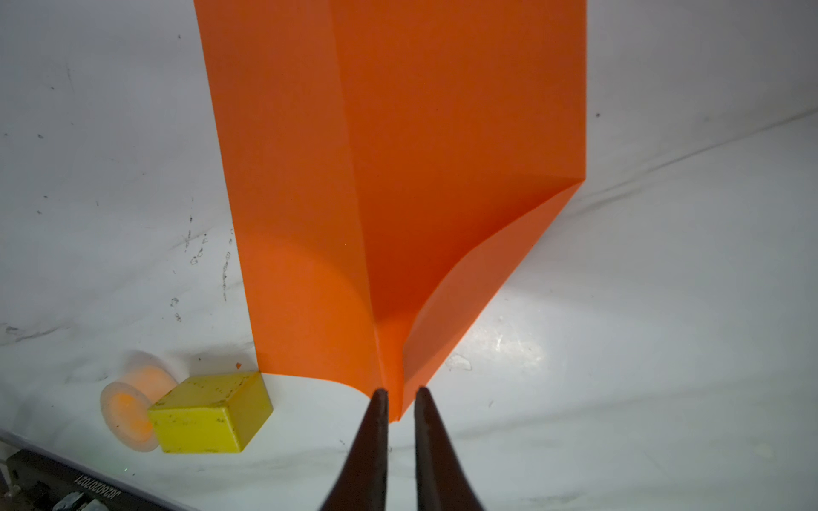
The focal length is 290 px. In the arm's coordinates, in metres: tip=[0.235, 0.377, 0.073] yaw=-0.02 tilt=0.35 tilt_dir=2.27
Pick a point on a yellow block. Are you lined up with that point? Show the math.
Yellow block: at (208, 414)
Where the gripper would land: (421, 320)
Offset right in the picture ~ -0.112 m
Offset up in the picture ~ -0.050 m
Picture right, in the arm's axes = (cos(yaw), sin(yaw)) = (cos(-0.02), sin(-0.02)) = (1.000, -0.020)
Picture up, in the arm's axes = (-sin(yaw), cos(yaw)) = (0.020, 1.000)
Move = offset right * picture right + offset up * picture up = -0.112 * (1.000, -0.020) + (-0.050) * (0.020, 1.000) = (-0.113, -0.048) m
New position = tip + move = (0.235, 0.377) + (-0.113, -0.048) = (0.122, 0.329) m
Length of the move = sqrt((-0.113)**2 + (-0.048)**2) = 0.123 m
Lined up (within 0.02 m)? 0.123 >= 0.02, so no
